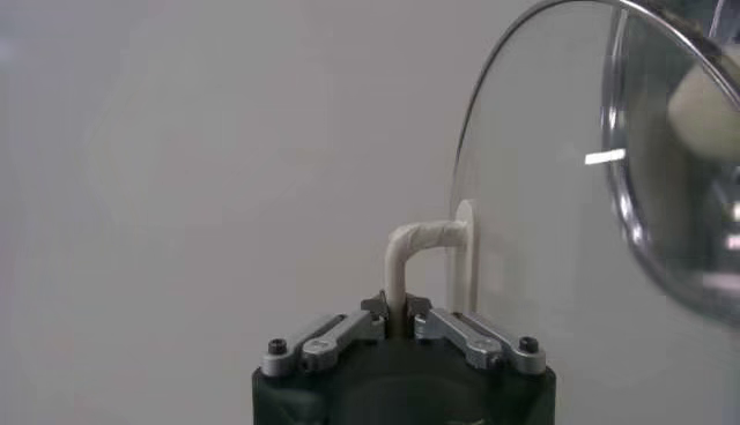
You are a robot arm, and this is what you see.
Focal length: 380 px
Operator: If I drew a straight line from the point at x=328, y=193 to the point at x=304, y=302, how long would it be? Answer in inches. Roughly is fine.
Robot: They're about 6 in apart.
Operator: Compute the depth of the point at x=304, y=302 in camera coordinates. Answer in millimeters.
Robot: It's about 547 mm away.
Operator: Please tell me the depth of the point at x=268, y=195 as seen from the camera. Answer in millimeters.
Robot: Approximately 564 mm.
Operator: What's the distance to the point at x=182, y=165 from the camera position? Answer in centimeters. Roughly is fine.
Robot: It's roughly 57 cm from the lens.
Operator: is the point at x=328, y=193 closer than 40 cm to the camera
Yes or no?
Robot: no
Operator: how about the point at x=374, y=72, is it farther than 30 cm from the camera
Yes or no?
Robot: yes
